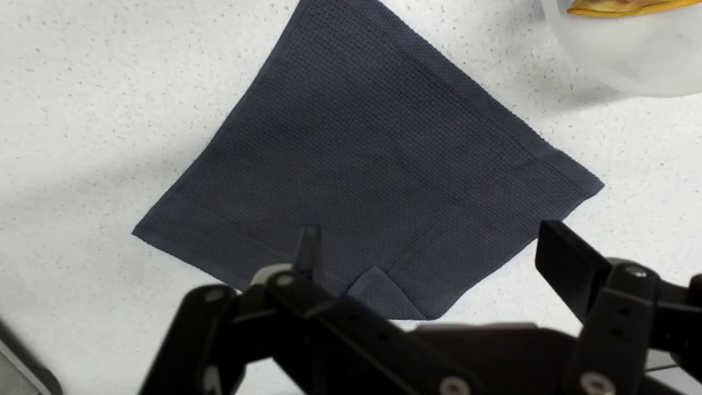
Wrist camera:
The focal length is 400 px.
What is the distance between the camera and point x=75, y=75? -> 37 centimeters
hey which is further back, point x=257, y=97 or point x=516, y=295 -> Point x=516, y=295
Camera distance of point x=558, y=97? -> 38 centimeters
Who is nearer to the camera, point x=375, y=196 or point x=417, y=312? -> Point x=375, y=196
Work out how far point x=34, y=174 is from the camera's viewpoint. -> 41 centimeters
How distant is point x=34, y=174 from point x=516, y=295? -> 55 centimeters
